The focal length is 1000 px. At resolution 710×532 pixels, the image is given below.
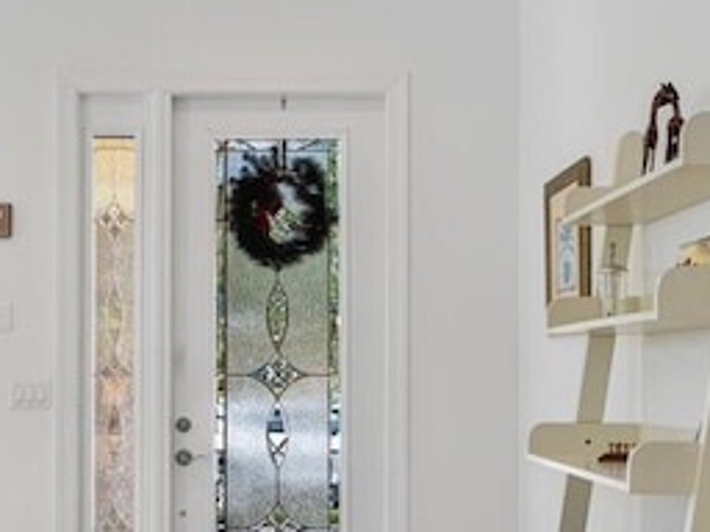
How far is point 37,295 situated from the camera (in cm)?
373

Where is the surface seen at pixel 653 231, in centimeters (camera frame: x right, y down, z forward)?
(75, -8, 262)

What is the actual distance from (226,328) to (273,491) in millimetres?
661

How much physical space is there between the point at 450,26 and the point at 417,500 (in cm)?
181

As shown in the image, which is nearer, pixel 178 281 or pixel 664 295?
pixel 664 295

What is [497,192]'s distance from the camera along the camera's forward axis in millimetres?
3919

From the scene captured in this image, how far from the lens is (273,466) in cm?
380

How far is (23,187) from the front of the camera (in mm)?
3769

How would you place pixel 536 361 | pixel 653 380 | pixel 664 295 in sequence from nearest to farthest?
pixel 664 295 → pixel 653 380 → pixel 536 361

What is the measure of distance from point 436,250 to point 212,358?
955mm

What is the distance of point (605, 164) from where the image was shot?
2968mm

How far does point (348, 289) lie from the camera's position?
12.7ft

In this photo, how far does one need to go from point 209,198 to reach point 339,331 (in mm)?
720

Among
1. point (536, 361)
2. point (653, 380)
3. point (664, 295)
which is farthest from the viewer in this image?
point (536, 361)

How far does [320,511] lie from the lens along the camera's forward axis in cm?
380

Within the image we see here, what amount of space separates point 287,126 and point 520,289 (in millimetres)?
1092

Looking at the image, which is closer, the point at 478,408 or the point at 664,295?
the point at 664,295

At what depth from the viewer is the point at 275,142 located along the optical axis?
3.93 m

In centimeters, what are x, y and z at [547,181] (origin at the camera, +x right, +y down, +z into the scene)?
(65, -28, 353)

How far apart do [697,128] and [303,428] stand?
7.38ft

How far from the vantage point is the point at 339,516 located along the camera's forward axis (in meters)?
3.79

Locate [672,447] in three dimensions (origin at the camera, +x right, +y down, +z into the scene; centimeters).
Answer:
(57, 33, 184)
